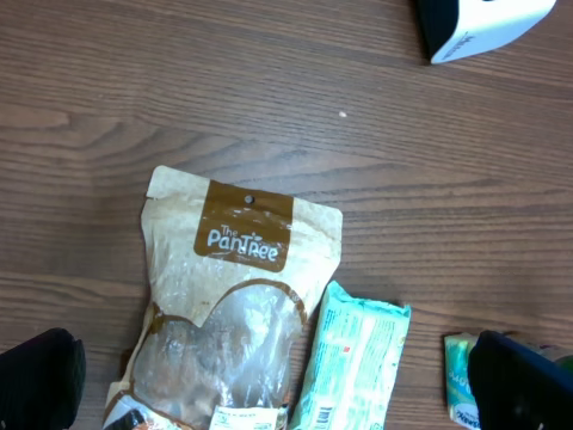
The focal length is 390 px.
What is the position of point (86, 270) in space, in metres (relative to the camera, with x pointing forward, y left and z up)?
(0.286, 0.152, -0.042)

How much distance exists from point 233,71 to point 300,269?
6.57 inches

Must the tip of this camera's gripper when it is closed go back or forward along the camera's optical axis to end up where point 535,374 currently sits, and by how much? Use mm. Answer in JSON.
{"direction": "back", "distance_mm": 20}

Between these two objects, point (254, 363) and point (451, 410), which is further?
point (451, 410)

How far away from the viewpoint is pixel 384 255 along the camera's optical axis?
0.342 m

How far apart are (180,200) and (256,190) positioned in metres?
0.061

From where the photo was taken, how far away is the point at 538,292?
0.378 meters

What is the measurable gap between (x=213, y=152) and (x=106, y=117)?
0.085 meters

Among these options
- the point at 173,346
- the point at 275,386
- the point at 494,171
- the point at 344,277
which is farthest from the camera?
the point at 494,171

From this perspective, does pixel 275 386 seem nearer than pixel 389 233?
Yes

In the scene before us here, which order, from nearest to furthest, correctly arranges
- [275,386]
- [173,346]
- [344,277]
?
[173,346] → [275,386] → [344,277]

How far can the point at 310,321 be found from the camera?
324 millimetres

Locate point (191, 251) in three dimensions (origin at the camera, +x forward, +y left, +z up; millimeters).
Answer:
(273, 68, -26)

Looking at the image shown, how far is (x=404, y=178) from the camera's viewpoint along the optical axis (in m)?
0.345

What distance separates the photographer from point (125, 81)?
0.958 ft

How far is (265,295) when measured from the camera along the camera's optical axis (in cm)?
28.9

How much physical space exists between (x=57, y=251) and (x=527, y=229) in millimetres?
408

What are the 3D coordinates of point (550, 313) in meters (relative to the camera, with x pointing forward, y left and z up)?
(0.381, -0.252, -0.094)

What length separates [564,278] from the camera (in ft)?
1.260

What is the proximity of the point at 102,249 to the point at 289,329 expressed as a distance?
0.156m

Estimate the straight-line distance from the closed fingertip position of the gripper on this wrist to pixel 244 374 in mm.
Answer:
206

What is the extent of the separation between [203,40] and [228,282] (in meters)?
0.192

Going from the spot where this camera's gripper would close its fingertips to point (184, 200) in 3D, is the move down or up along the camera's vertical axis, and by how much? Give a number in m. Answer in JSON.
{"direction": "up", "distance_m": 0.045}

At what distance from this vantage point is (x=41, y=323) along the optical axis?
0.915 feet

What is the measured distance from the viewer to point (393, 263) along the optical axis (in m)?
0.344

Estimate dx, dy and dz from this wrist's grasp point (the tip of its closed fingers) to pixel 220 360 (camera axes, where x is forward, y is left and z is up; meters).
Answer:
(0.182, 0.042, -0.071)
